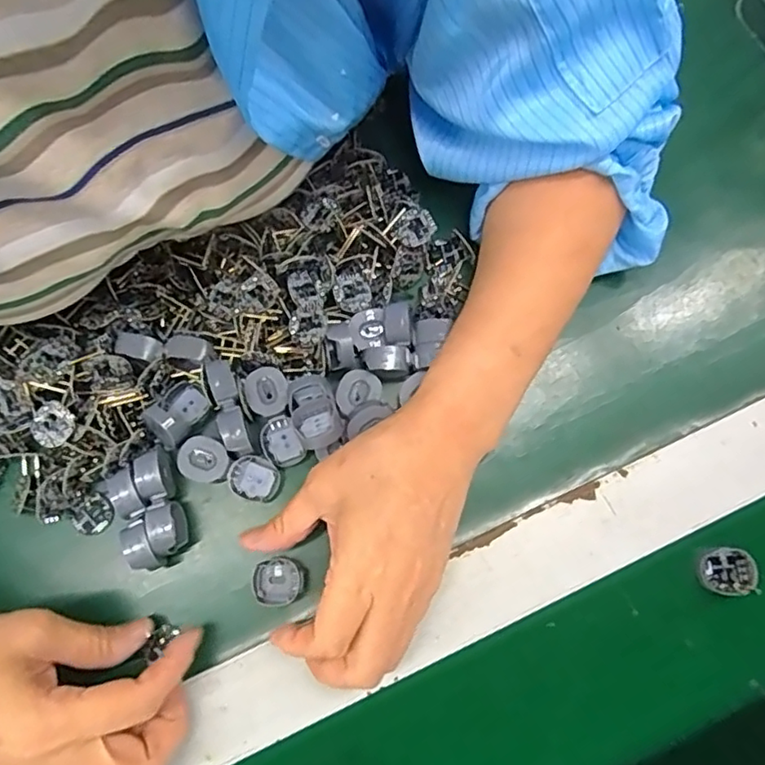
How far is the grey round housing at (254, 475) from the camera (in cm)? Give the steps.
Opposite edges: (227, 478), (281, 478)
Real size ≈ 3.2 cm
Size in the image = 281 - 227 = 54 px
Focal length ≈ 590 px
Depth = focal length × real size / size in the image = 590 × 3.2 / 54 = 35.0 cm
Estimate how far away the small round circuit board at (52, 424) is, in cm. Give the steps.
Opposite edges: (52, 400), (52, 448)
Real size ≈ 2.7 cm
Size in the image = 448 - 400 = 48 px
Depth = focal length × real size / size in the image = 590 × 2.7 / 48 = 33.2 cm
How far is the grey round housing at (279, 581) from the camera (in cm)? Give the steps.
Opposite edges: (252, 581), (306, 581)
Real size ≈ 3.0 cm
Size in the image = 306 - 252 = 54 px
Depth = focal length × real size / size in the image = 590 × 3.0 / 54 = 32.8 cm
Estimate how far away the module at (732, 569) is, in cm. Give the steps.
Opposite edges: (697, 572), (759, 573)
Real size ≈ 3.5 cm
Size in the image = √((759 - 697)² + (573 - 572)²) = 62 px
Depth = focal length × real size / size in the image = 590 × 3.5 / 62 = 33.3 cm
